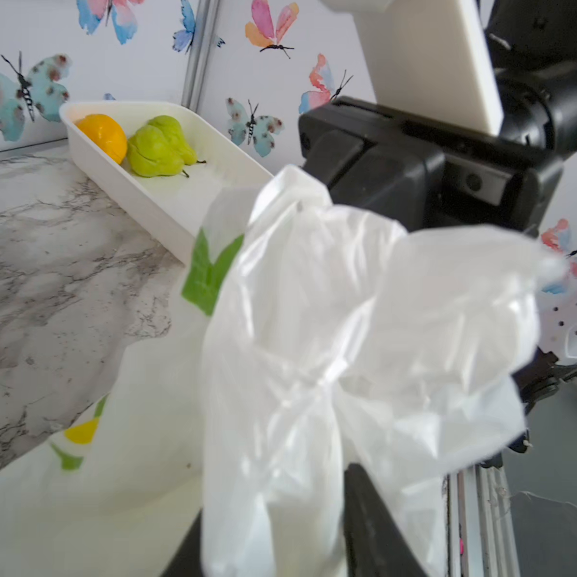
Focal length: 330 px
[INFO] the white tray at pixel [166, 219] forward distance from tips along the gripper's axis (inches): 13
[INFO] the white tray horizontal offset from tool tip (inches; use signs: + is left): 6
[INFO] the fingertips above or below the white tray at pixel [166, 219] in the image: below
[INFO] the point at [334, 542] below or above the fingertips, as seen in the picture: below
